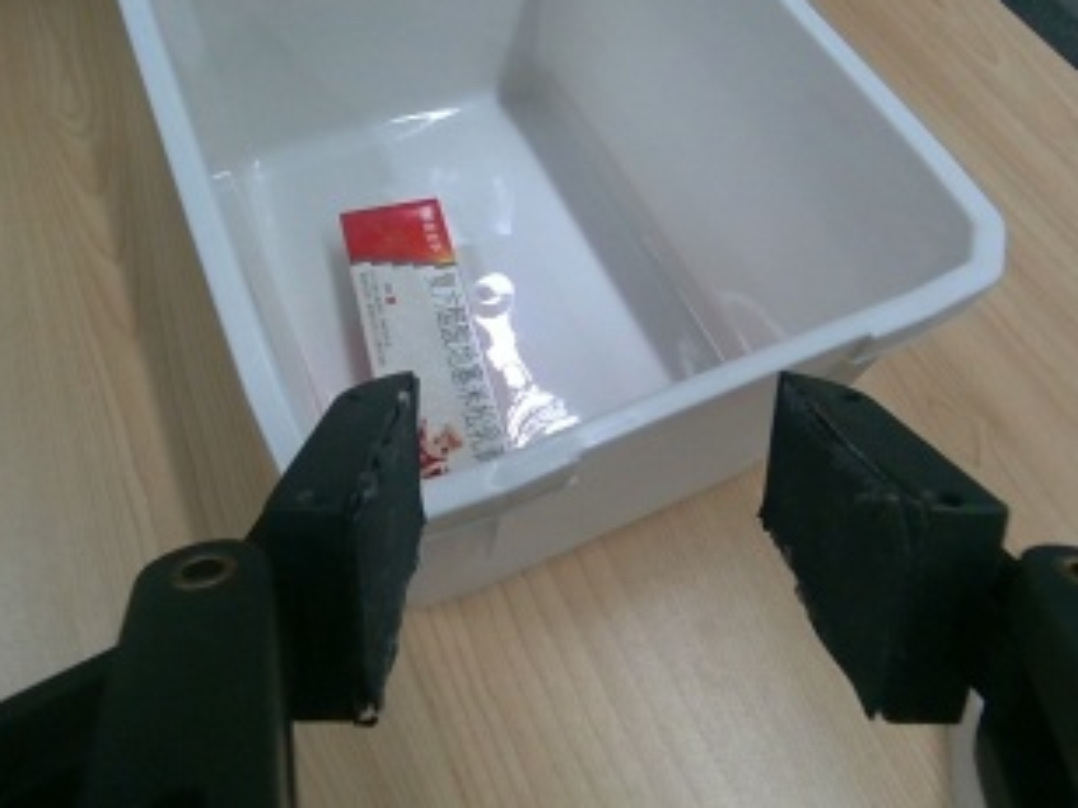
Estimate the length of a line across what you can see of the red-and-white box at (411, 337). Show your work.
True size ~ 3.6 cm
Edges: (370, 350), (467, 322)
Apparent size = sqrt((467 - 370)**2 + (350 - 322)**2) = 101 px
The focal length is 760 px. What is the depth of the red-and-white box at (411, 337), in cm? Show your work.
Depth = focal length * true size / apparent size = 760 * 3.6 / 101 = 27.1 cm
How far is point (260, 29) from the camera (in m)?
0.291
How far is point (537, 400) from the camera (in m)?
0.293
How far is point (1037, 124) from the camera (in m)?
0.397
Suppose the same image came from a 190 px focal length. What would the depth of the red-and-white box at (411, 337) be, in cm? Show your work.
Depth = focal length * true size / apparent size = 190 * 3.6 / 101 = 6.8 cm
